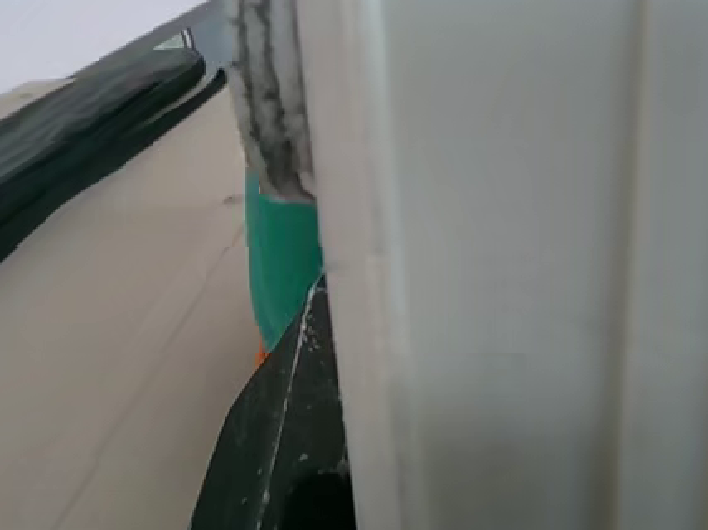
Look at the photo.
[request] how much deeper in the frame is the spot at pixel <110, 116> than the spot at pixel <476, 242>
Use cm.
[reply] 53.8 cm
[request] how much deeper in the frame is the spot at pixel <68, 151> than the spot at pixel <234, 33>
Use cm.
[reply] 49.3 cm
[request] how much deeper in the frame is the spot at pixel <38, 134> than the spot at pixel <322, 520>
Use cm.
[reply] 49.1 cm
